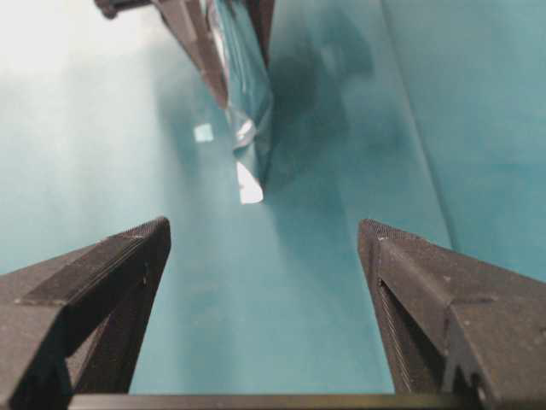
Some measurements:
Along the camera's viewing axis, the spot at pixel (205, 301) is 36.5 cm out.
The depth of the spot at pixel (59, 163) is 39.9 cm.
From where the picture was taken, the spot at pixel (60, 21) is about 43.8 cm away.
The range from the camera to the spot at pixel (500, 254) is 37.2 cm.
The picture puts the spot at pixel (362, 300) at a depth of 36.4 cm.
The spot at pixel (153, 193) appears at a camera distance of 39.0 cm.
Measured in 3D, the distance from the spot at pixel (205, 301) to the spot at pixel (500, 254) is 19.9 cm.
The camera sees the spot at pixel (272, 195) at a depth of 38.9 cm.
